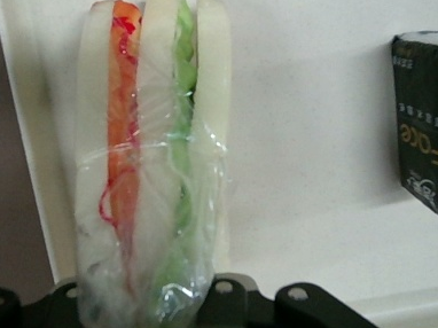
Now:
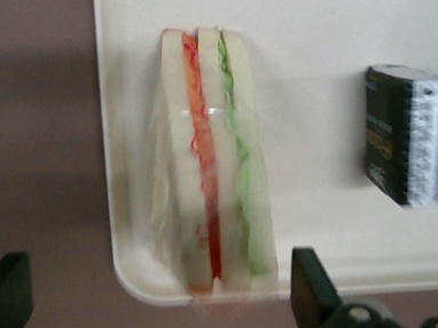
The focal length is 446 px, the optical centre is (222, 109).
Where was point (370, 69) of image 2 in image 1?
[397, 39]
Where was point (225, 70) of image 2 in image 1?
[185, 58]
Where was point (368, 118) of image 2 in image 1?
[403, 109]
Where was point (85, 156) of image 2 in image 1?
[11, 198]
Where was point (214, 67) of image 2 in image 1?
[167, 53]
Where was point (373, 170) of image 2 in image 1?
[417, 183]
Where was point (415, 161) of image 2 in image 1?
out of view
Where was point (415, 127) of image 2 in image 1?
out of view
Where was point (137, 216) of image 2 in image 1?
hidden
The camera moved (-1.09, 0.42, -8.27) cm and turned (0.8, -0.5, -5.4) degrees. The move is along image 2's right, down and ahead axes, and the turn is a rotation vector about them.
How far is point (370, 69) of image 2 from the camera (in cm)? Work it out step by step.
Same point in image 1: (397, 39)
Lens distortion: small
Without the rotation = (397, 39) rotated by (-0.8, 0.5, 5.4) degrees = (407, 62)
Shift in x = 407 − 370 = 37 px
Pixels from centre = 407 − 222 = 185 px
Depth = (focal length × move right − pixels from centre × move ahead) / shift = (446 × (-1.09) − 185 × (-8.27)) / 37 = (-486.14 − (-1529.95)) / 37 = 1043.81 / 37 = 28.2 cm
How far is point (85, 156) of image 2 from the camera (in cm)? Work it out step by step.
Same point in image 1: (11, 198)
Lens distortion: small
Without the rotation = (11, 198) rotated by (-0.8, 0.5, 5.4) degrees = (7, 184)
Shift in x = 7 − 85 = -78 px
Pixels from centre = 7 − 222 = -215 px
Depth = (focal length × move right − pixels from centre × move ahead) / shift = (446 × (-1.09) − (-215) × (-8.27)) / (-78) = (-486.14 − 1778.05) / (-78) = -2264.19 / (-78) = 29.0 cm
